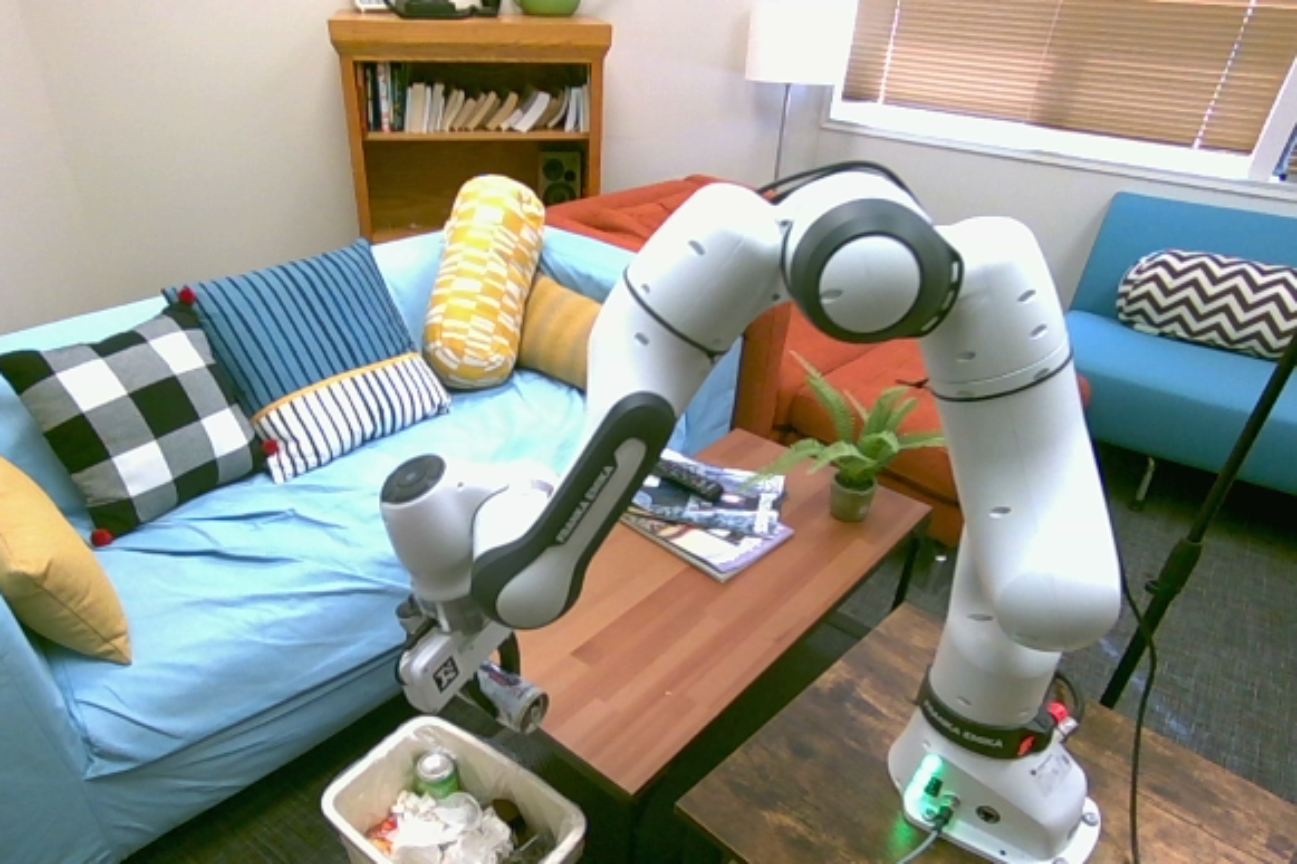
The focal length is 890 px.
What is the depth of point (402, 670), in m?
0.901
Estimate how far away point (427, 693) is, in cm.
91.9
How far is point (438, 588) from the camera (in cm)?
88.0
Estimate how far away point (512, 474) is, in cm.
85.7
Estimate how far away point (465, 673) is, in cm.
96.0
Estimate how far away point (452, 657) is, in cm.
93.9
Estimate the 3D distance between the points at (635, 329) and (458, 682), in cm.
43.9
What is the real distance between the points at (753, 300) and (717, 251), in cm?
5.4
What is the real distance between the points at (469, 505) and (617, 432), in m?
0.191
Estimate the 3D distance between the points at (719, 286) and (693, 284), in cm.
2.1
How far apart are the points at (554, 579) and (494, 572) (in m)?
0.053
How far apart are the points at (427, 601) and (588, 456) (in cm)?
26.3
